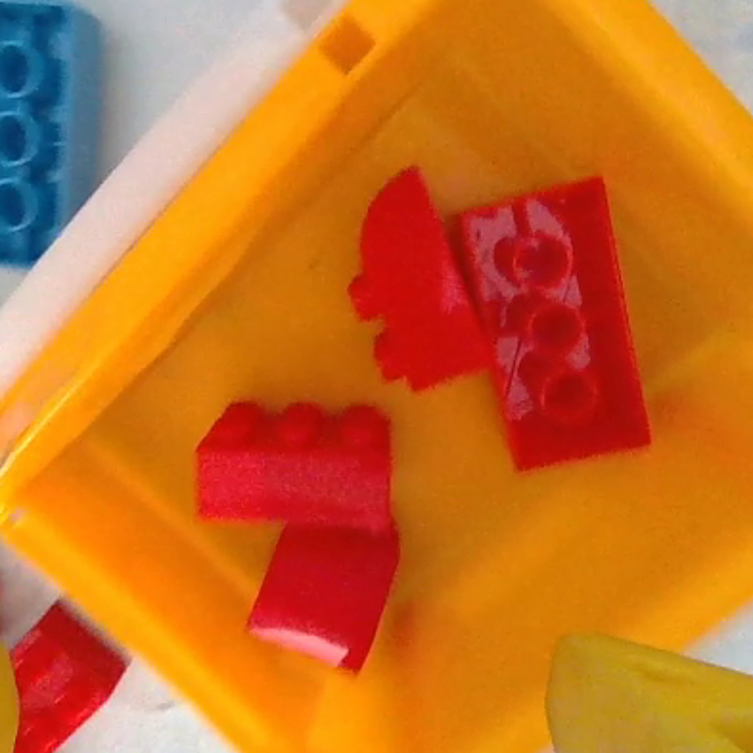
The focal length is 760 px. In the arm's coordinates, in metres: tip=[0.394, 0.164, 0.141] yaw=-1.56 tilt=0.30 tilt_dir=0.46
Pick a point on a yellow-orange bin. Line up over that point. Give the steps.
Yellow-orange bin: pixel (499, 64)
Going straight down, the gripper lands at: (327, 467)
Gap right in the image ≈ 0.037 m
Gap up in the image ≈ 0.090 m
Image right, in the arm's axes = (cos(yaw), sin(yaw)) = (cos(-1.56), sin(-1.56)) = (0.011, -1.000)
Image up, in the arm's axes = (-sin(yaw), cos(yaw)) = (1.000, 0.011)
Move = gap right * image right + gap up * image up = 0.037 * (0.011, -1.000) + 0.090 * (1.000, 0.011) = (0.090, -0.036) m
Goal = tip + move = (0.394, 0.164) + (0.090, -0.036) = (0.484, 0.128) m
Distance to move = sqrt(0.090^2 + (-0.036)^2) = 0.097 m
Lined up before moving (within 0.02 m)? 0.097 >= 0.02, so no
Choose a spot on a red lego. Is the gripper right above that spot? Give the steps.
Red lego: pixel (537, 251)
Going straight down, the gripper lands at: (327, 467)
Gap right in the image ≈ 0.048 m
Gap up in the image ≈ 0.050 m
Image right, in the arm's axes = (cos(yaw), sin(yaw)) = (cos(-1.56), sin(-1.56)) = (0.011, -1.000)
Image up, in the arm's axes = (-sin(yaw), cos(yaw)) = (1.000, 0.011)
Move = gap right * image right + gap up * image up = 0.048 * (0.011, -1.000) + 0.050 * (1.000, 0.011) = (0.051, -0.047) m
Goal = tip + move = (0.394, 0.164) + (0.051, -0.047) = (0.445, 0.117) m
Distance to move = sqrt(0.051^2 + (-0.047)^2) = 0.069 m
Lined up (within 0.02 m)? 0.069 >= 0.02, so no
